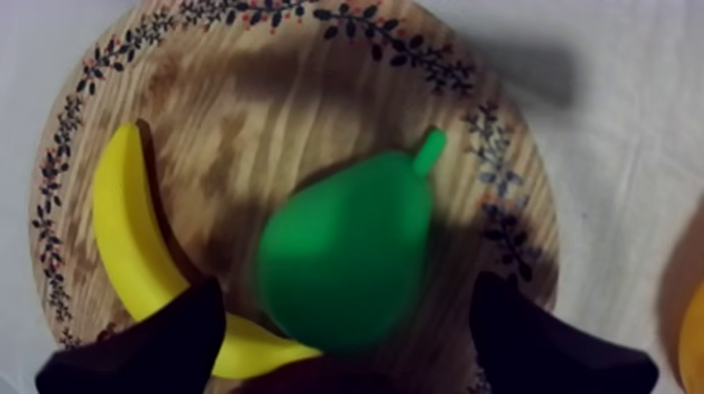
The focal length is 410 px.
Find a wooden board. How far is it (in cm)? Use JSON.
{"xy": [294, 95], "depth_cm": 18.1}
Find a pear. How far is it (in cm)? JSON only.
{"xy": [346, 253], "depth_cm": 13.4}
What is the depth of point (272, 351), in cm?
17.2
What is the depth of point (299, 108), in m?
0.181
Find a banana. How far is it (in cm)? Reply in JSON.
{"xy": [126, 242], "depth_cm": 16.3}
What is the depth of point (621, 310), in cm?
17.7
